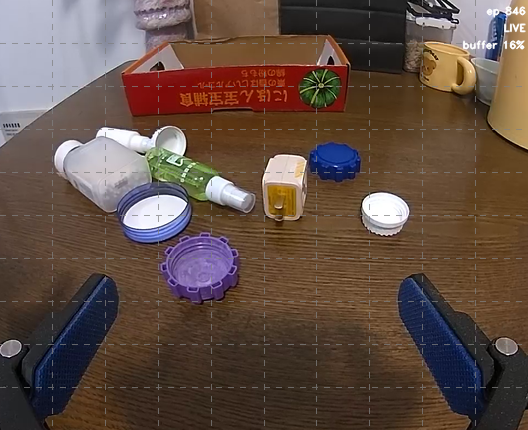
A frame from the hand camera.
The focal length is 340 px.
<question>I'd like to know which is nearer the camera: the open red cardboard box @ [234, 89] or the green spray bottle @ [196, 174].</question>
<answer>green spray bottle</answer>
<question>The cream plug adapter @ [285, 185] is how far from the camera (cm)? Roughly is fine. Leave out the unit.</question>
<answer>26</answer>
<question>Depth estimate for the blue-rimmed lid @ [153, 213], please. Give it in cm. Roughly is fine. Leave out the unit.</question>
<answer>29</answer>
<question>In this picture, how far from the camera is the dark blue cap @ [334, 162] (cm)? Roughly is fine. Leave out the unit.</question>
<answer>32</answer>
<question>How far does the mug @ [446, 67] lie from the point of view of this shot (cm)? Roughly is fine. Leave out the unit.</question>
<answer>49</answer>
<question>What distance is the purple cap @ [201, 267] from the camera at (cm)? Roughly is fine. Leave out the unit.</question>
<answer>23</answer>
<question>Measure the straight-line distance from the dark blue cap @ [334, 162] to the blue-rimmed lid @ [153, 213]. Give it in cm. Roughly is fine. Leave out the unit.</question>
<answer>18</answer>
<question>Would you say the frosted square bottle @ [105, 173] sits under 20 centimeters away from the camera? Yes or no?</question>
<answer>no</answer>
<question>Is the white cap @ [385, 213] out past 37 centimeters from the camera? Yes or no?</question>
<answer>no</answer>
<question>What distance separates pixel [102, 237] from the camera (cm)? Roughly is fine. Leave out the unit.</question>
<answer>27</answer>
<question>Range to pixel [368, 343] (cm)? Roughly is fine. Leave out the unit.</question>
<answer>19</answer>
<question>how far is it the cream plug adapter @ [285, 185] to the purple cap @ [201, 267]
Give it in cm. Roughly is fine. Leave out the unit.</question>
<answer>9</answer>
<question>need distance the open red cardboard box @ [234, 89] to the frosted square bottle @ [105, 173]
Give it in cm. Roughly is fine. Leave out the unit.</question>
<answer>22</answer>
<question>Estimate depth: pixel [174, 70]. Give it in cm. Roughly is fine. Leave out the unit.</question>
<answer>42</answer>
